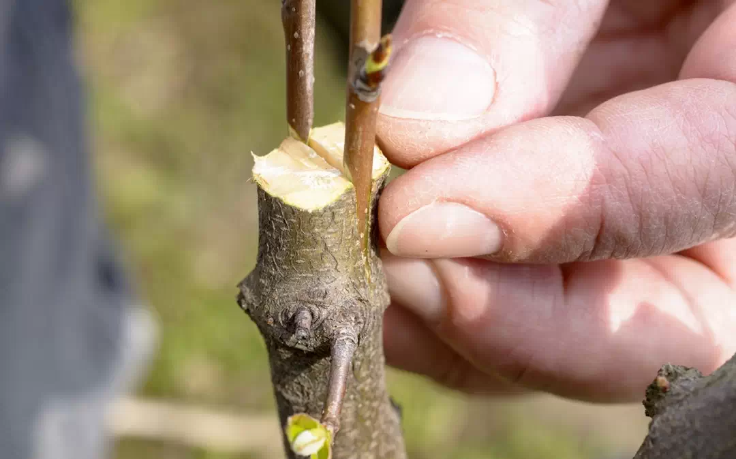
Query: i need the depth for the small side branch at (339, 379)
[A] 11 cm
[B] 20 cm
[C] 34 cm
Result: A
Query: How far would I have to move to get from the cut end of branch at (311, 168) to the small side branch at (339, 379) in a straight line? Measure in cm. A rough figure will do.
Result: 3 cm.
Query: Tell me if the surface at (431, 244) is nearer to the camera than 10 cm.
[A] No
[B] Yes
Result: A
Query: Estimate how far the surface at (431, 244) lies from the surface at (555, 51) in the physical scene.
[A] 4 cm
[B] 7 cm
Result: A
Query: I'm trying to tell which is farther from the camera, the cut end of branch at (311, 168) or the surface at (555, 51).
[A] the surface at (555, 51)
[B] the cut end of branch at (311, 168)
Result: A
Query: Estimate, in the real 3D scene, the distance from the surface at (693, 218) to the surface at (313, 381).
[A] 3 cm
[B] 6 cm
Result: B
